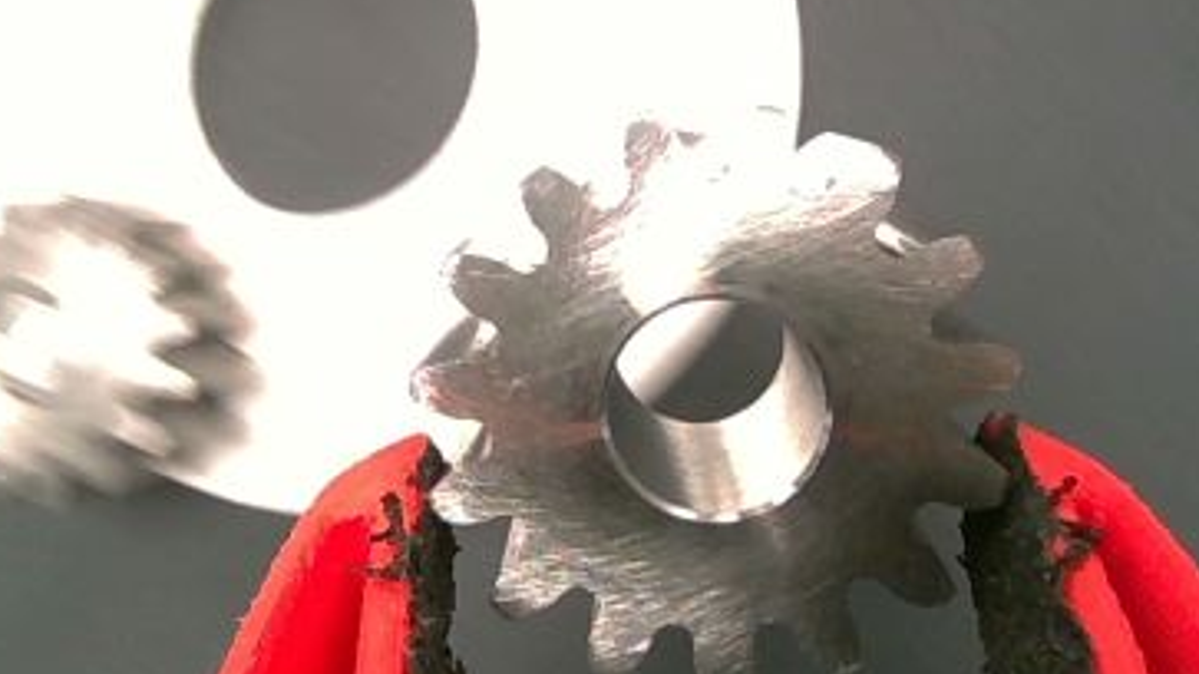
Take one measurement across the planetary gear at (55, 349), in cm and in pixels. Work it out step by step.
Physical size ≈ 3.7 cm
Edges: (40, 206), (71, 488)
Size in pixels = √((71 − 40)² + (488 − 206)²) = 284 px
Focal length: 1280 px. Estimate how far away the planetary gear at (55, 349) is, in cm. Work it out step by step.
Depth = focal length × physical size ÷ size in pixels = 1280 × 3.7 ÷ 284 = 16.7 cm
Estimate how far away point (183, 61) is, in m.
0.197
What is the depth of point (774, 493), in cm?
8.6
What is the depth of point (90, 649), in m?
0.198
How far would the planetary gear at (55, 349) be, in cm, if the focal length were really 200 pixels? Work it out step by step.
Depth = focal length × physical size ÷ size in pixels = 200 × 3.7 ÷ 284 = 2.6 cm
